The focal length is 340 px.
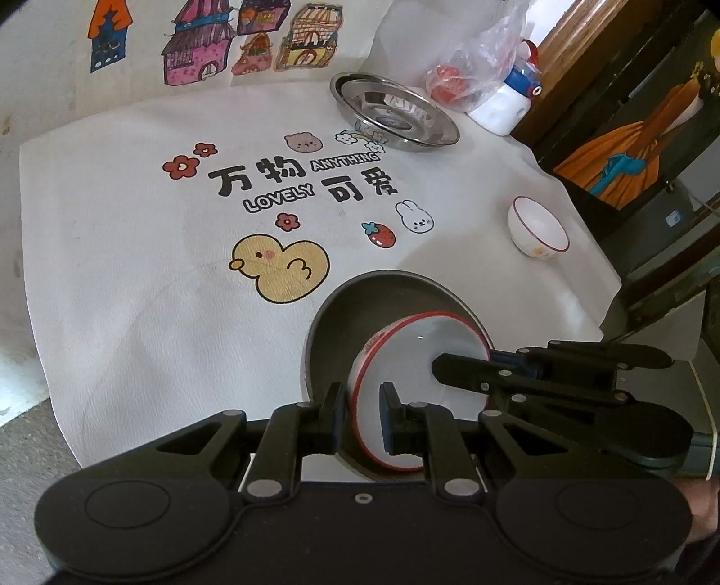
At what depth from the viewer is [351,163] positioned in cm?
31.6

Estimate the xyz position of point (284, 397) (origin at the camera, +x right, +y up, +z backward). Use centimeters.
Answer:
(-4.7, -5.2, -19.2)

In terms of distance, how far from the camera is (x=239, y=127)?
279mm

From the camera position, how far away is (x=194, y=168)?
9.36 inches

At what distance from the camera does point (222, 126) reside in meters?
0.272

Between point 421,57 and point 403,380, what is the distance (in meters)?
0.539

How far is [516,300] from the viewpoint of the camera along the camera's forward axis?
1.066ft

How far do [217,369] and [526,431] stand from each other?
16.6cm

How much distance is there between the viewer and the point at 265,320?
0.210 metres

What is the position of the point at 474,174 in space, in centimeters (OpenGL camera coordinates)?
(15.1, 18.5, -41.4)

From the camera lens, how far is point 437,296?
20.4 cm

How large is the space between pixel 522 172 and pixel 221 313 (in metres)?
0.523

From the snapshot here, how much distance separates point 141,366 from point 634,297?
2744 millimetres

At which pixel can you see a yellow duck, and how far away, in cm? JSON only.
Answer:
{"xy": [281, 267], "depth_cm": 23.1}

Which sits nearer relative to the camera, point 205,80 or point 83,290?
point 83,290

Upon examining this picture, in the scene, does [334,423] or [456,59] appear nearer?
[334,423]

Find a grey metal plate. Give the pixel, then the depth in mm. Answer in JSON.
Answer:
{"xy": [361, 293], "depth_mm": 186}

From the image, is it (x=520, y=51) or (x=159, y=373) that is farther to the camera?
(x=520, y=51)

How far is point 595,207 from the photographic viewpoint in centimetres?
104.9

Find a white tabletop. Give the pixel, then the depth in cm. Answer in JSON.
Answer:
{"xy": [134, 293], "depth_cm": 17.8}
